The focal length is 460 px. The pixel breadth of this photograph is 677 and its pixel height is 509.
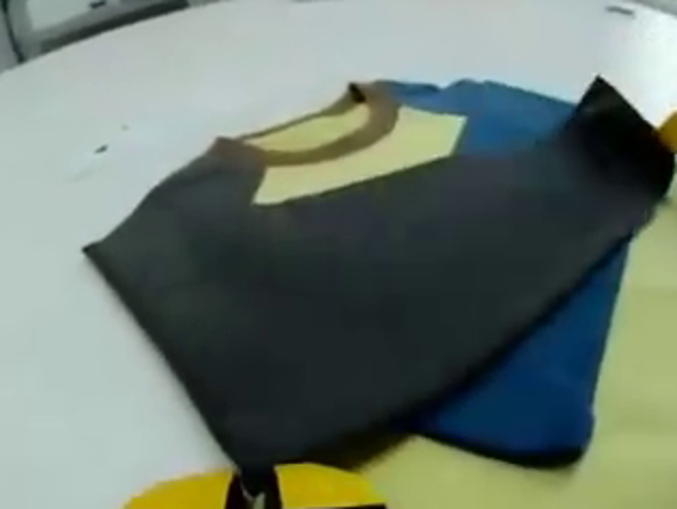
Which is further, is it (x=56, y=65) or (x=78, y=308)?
(x=56, y=65)

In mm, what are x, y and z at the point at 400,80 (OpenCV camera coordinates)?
(59, -150, 379)

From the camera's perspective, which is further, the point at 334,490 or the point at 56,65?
the point at 56,65

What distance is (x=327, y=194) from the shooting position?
0.223 metres

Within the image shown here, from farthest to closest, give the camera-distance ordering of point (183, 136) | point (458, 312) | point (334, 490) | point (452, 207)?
point (183, 136) > point (452, 207) > point (458, 312) > point (334, 490)

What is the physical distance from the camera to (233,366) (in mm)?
147

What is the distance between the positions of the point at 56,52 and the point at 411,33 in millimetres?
618

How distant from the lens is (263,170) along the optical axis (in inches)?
9.84

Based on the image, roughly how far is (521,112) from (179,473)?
30.5 centimetres

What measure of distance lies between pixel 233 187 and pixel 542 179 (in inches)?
6.59

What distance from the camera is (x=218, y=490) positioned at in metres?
0.084

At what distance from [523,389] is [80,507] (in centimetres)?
14.7

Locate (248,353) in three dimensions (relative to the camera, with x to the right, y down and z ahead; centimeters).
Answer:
(-3.0, 3.4, 15.1)

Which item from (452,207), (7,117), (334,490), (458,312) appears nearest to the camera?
(334,490)

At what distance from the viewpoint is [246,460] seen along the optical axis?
117 millimetres

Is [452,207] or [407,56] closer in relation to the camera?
[452,207]

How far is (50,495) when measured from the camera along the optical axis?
10.8 cm

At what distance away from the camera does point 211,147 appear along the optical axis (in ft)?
0.909

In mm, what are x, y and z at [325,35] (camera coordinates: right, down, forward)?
(-6, -271, 524)

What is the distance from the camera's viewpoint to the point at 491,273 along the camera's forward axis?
177mm

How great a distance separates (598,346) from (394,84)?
0.884ft

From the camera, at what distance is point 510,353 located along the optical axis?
152 mm

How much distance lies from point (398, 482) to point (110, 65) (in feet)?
1.920
